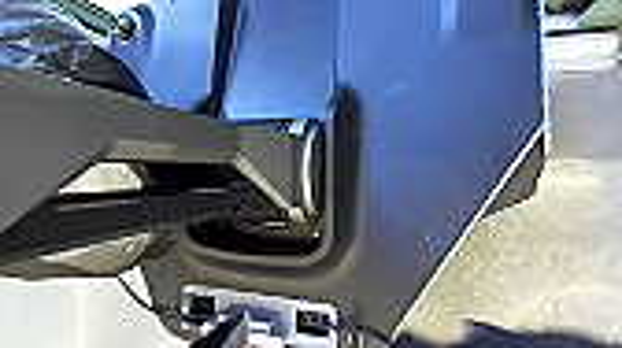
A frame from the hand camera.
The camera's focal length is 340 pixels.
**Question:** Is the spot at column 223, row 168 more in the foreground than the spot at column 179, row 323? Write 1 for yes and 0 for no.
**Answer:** 1

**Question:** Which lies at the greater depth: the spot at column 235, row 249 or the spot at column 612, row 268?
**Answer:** spot at column 612, row 268

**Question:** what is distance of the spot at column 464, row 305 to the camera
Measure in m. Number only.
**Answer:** 0.612

